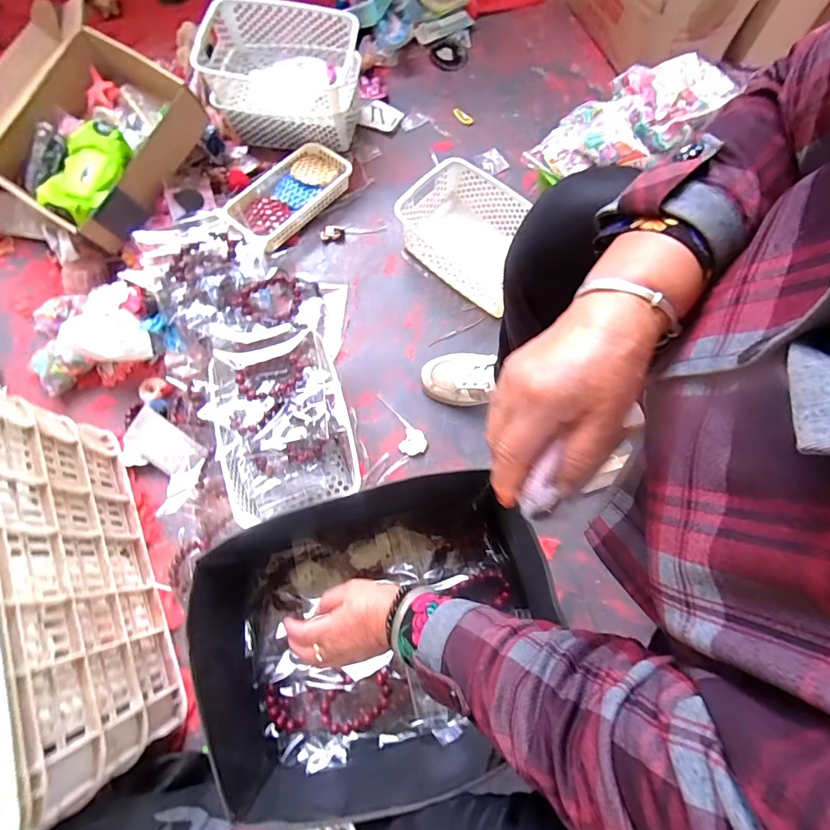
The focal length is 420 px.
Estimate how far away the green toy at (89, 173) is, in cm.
77.9
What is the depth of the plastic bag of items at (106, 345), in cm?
75.6
